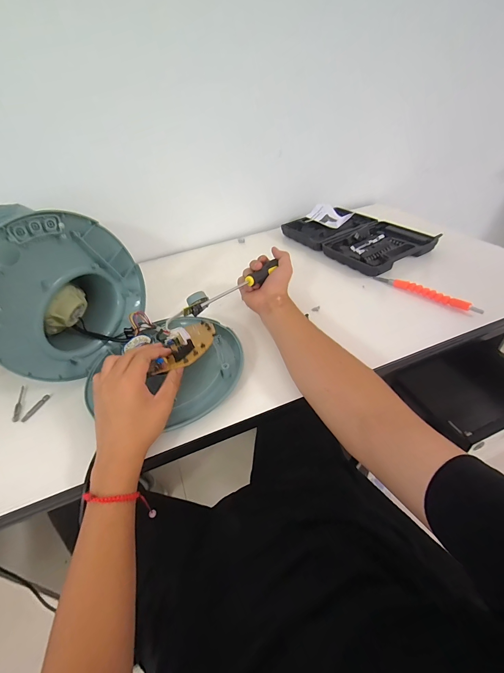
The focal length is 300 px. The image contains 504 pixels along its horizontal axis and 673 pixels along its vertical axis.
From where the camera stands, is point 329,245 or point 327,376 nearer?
point 327,376

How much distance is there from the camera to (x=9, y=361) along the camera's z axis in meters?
0.41

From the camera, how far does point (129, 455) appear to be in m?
0.34

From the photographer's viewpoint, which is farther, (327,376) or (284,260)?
(284,260)

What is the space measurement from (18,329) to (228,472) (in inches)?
35.48

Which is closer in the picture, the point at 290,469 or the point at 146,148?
the point at 290,469

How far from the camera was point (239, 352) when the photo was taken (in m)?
0.49

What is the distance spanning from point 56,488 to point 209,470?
2.670ft

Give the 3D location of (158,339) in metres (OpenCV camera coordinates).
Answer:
(-0.154, 0.005, 0.499)

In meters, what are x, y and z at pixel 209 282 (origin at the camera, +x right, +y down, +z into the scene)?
(-0.100, -0.124, 0.703)

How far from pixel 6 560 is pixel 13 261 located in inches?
22.45

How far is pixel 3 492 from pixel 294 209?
100.6cm

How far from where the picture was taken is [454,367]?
0.75m

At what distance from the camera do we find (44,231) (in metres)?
0.42

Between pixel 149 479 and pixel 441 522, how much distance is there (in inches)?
37.98

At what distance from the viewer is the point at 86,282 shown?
0.57 m

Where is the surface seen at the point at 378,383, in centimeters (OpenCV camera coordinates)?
(15.2, 5.6, 36.3)

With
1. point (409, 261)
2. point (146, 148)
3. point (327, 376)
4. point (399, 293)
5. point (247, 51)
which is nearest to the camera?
point (327, 376)

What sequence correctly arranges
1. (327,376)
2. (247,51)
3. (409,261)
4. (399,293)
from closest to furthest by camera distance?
(327,376)
(399,293)
(409,261)
(247,51)

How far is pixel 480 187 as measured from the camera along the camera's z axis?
0.92 metres

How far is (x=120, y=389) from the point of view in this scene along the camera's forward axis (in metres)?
0.35

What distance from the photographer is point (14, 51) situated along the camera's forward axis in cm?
95.4

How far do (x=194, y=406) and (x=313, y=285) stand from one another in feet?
1.16
